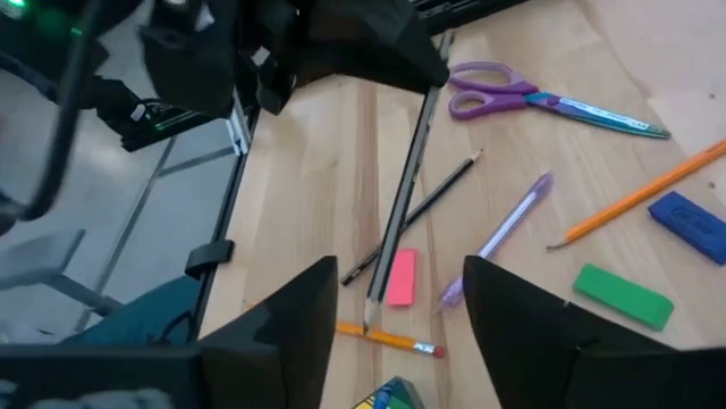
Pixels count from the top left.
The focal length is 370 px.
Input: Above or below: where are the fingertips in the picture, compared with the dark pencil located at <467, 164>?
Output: In the picture, the fingertips are below the dark pencil located at <467, 164>.
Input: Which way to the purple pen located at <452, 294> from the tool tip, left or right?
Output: Confirmed: right.
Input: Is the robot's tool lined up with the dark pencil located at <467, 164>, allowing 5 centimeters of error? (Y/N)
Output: N.
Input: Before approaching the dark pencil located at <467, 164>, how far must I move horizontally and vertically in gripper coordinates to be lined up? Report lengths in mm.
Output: Aligning the claw with the dark pencil located at <467, 164> in the gripper frame takes 80 millimeters right and 25 millimeters down.
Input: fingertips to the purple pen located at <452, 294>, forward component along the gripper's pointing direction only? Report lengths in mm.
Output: Roughly 127 millimeters ahead of the tips.
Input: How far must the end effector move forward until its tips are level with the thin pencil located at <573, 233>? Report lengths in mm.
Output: The thin pencil located at <573, 233> is 134 millimeters ahead.
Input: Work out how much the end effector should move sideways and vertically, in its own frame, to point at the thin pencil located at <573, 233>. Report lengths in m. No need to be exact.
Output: The in-plane displacement from the gripper axis to the thin pencil located at <573, 233> amounts to 0.13 meters right and 0.05 meters down.
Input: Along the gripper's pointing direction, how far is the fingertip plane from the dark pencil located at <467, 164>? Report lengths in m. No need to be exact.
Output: 0.22 meters more.
